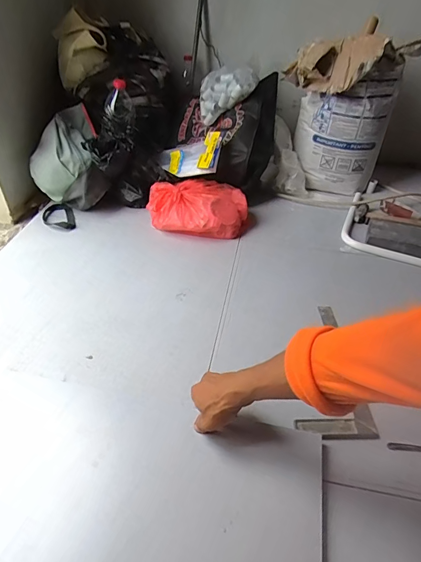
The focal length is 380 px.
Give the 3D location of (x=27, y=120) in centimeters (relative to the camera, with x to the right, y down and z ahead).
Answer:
(-51.1, -44.7, 106.9)

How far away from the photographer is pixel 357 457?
0.606 m

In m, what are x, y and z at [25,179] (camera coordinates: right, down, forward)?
(-0.536, -0.293, 1.106)

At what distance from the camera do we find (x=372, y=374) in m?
0.327

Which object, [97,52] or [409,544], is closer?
[409,544]

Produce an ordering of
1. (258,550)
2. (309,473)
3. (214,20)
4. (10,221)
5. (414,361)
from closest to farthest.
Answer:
(414,361)
(258,550)
(309,473)
(10,221)
(214,20)

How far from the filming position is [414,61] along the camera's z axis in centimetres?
100.4

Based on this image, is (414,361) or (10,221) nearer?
(414,361)

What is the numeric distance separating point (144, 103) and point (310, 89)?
0.503 metres

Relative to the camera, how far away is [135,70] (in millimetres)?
1159

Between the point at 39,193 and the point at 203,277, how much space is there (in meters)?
0.599

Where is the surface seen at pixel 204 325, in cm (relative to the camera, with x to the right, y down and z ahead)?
(-1.4, 9.5, 82.4)

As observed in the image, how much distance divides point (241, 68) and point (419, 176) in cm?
78.5

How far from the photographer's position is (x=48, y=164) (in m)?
1.068

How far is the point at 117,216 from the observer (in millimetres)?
1129

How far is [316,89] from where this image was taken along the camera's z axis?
3.557 ft

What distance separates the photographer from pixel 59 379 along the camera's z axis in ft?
2.250

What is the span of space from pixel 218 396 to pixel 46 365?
37.3cm

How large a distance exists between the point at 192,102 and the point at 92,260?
642 mm

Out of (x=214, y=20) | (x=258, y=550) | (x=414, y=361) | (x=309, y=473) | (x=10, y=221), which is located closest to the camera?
(x=414, y=361)

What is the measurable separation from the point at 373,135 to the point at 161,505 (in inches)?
43.10

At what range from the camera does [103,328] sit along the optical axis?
0.809 meters
